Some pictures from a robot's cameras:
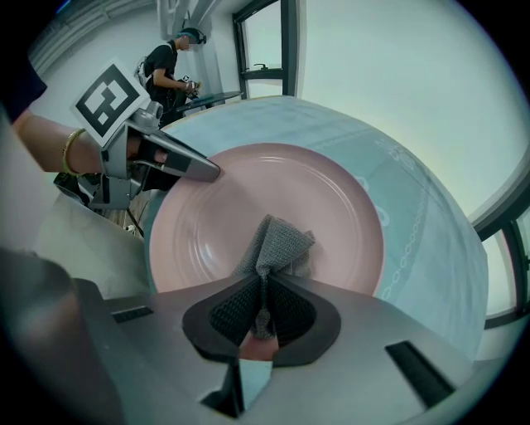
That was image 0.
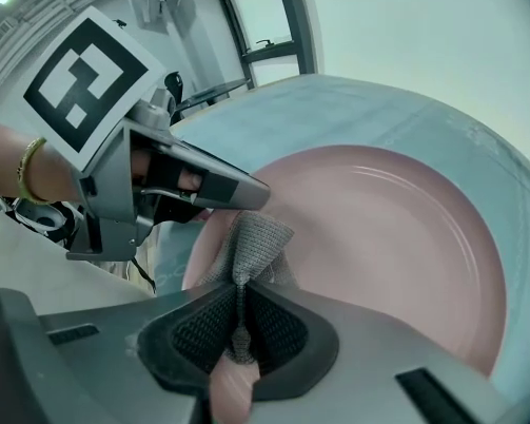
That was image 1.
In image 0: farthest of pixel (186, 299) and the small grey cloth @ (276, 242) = small grey cloth @ (276, 242)
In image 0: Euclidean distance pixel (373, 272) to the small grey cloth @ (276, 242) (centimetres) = 10.3
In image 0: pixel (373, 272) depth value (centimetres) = 9.3
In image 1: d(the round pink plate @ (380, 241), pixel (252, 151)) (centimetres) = 22.1
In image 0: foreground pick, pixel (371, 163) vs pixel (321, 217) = pixel (321, 217)
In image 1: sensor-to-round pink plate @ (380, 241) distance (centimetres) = 13.5
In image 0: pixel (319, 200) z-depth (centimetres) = 16.5
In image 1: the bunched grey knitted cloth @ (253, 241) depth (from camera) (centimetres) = 11.1
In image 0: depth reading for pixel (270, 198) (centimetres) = 17.5
